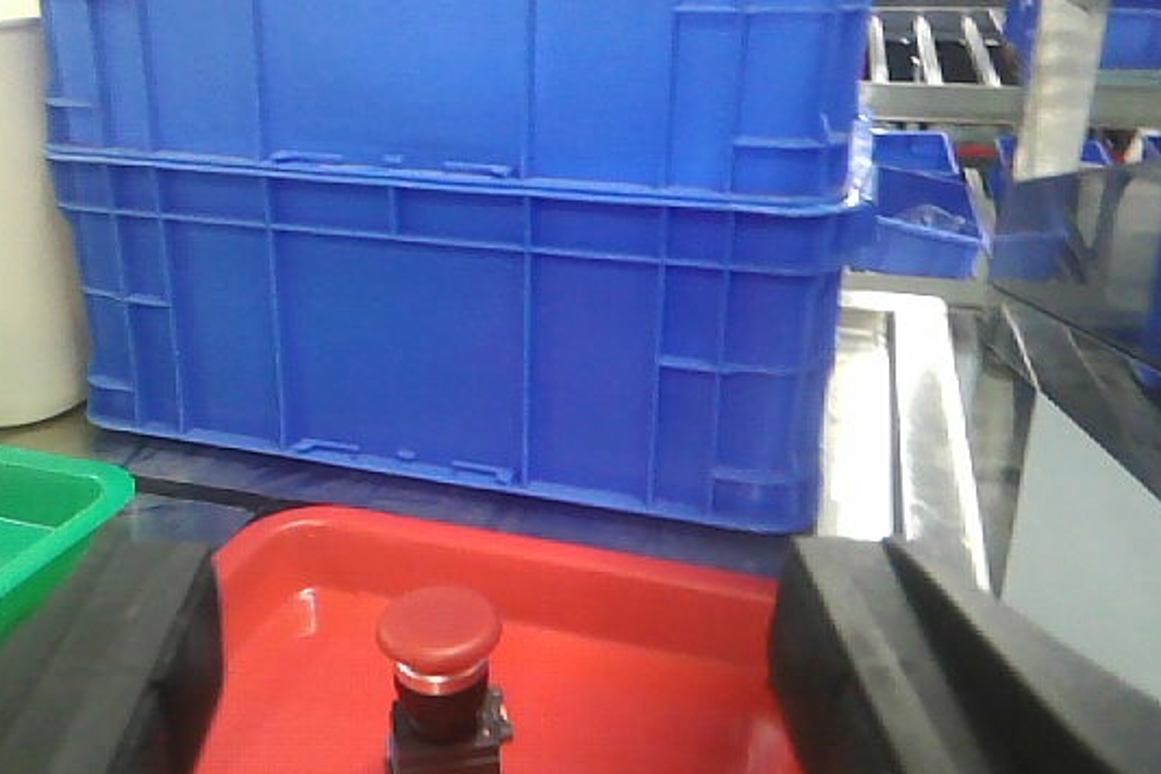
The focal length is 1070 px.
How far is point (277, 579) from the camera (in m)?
0.459
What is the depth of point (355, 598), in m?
0.464
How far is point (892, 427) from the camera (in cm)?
60.6
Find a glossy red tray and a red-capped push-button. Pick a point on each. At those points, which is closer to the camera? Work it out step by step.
Glossy red tray: pixel (638, 592), depth ≈ 42.9 cm
Red-capped push-button: pixel (444, 722), depth ≈ 32.2 cm
Compare the depths: 32.2 < 42.9
Closer: red-capped push-button
